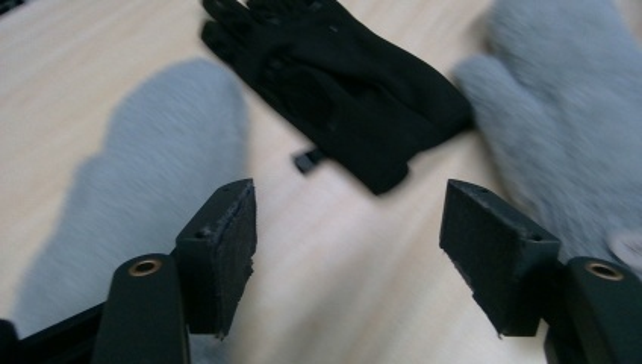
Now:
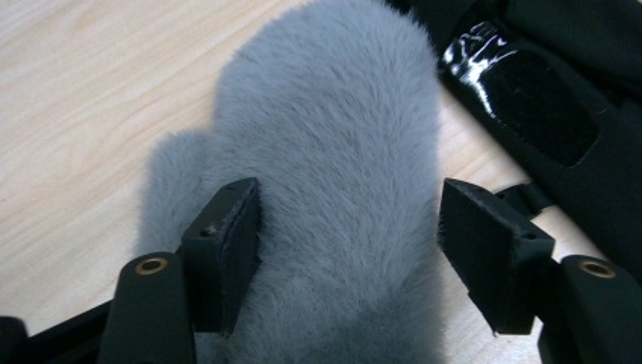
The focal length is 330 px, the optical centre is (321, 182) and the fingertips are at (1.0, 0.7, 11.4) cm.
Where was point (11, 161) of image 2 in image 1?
out of view
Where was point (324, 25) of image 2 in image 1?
[175, 77]
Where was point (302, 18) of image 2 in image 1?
[163, 74]
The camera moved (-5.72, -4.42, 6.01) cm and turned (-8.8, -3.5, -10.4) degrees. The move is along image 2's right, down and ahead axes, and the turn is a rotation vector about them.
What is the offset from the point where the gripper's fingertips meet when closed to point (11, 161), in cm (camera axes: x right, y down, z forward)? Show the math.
In image 1: out of view, so can't triangulate
Estimated depth ≈ 13.6 cm
Right of the camera = (x − centre x) × depth / focal length = (11 − 321) × 13.6 / 330 = -12.8 cm
Down from the camera = (y − centre y) × depth / focal length = (161 − 182) × 13.6 / 330 = -0.9 cm
From the fingertips = (right, down, depth) − fingertips = (-12.8, -0.9, 13.6) − (1.0, 0.7, 11.4) = (-13.8, -1.6, 2.2) cm
Between the fingers? no
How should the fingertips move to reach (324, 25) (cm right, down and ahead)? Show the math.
In image 1: (175, 77)
Lens distortion: small
With the camera's turn undone = (175, 77) rotated by (8.8, 3.5, 10.4) degrees = (216, -3)
Shift in x = 216 − 324 = -108 px
Pixels from centre = 216 − 321 = -105 px
Depth = (focal length × move right − pixels from centre × move ahead) / shift = (330 × (-5.72) − (-105) × 6.01) / (-108) = (-1887.6 − (-631.05)) / (-108) = -1256.55 / (-108) = 11.6 cm
Right of the camera = (x − centre x) × depth / focal length = (324 − 321) × 11.6 / 330 = 0.1 cm
Down from the camera = (y − centre y) × depth / focal length = (25 − 182) × 11.6 / 330 = -5.5 cm
From the fingertips = (right, down, depth) − fingertips = (0.1, -5.5, 11.6) − (1.0, 0.7, 11.4) = (-0.9, -6.2, 0.2) cm
Between the fingers? no
